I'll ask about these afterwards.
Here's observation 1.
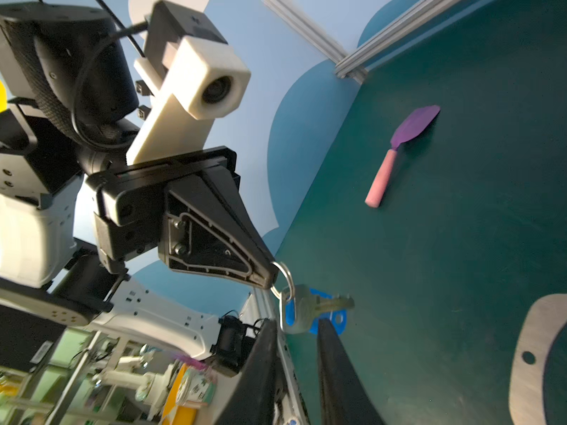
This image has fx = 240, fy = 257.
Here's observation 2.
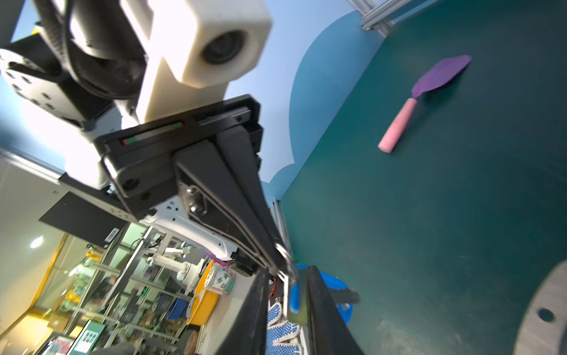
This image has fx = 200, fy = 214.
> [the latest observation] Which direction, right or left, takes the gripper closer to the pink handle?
right
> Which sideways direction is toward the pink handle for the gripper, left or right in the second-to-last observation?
right
